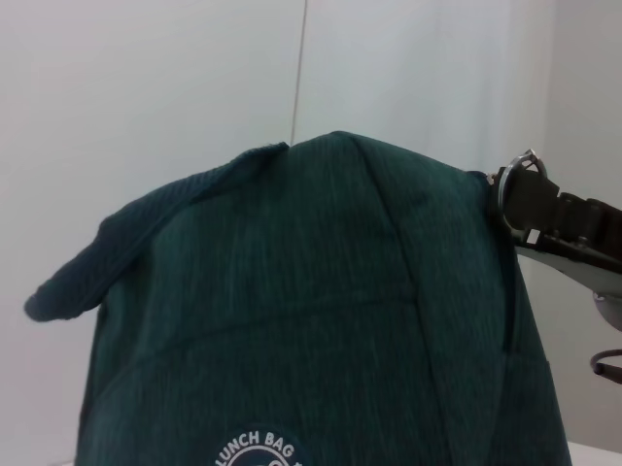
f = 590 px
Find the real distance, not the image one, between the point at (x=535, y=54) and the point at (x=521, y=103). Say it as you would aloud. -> Fifteen centimetres.
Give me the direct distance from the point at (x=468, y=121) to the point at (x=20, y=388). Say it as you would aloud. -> Ninety-three centimetres.
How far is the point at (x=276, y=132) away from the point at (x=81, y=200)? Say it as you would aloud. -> Twenty-six centimetres.
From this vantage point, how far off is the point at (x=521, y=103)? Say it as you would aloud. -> One hundred forty centimetres.
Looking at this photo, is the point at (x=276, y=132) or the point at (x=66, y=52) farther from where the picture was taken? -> The point at (x=276, y=132).
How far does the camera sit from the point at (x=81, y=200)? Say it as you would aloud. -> Forty-eight centimetres.
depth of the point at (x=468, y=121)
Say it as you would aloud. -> One hundred fourteen centimetres.
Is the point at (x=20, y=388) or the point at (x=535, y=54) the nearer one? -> The point at (x=20, y=388).
